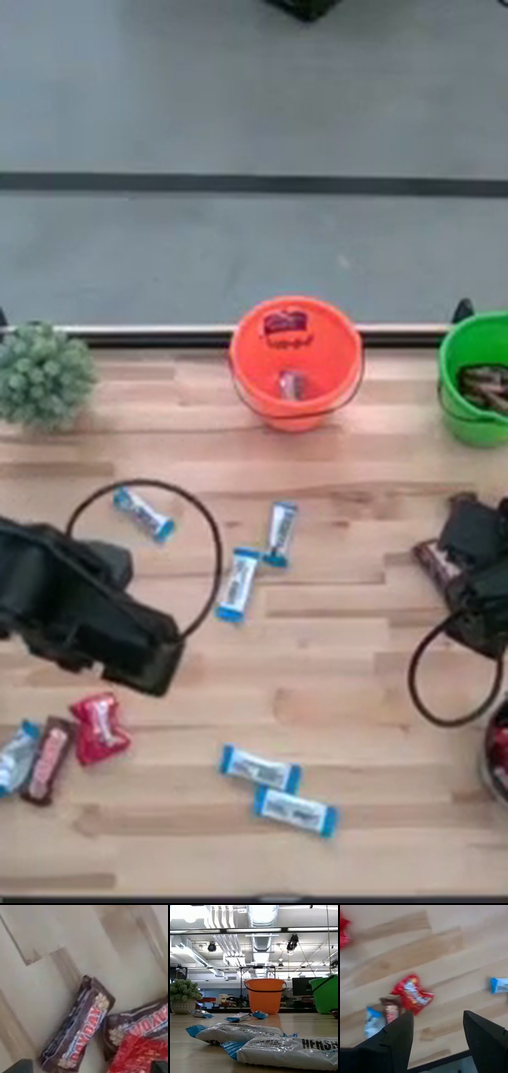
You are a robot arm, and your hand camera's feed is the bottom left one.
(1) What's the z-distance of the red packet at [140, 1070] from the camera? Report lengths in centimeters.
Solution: Roughly 32.2 cm.
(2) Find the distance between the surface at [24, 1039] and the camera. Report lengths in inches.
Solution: 12.0 in from the camera.
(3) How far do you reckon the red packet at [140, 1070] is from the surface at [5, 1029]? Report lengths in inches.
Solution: 5.5 in
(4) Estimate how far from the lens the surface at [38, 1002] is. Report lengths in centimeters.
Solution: Somewhere near 31.3 cm.
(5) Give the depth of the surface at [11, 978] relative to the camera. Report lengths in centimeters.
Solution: Maybe 30.9 cm.
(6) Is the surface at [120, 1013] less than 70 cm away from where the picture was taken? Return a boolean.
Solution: True
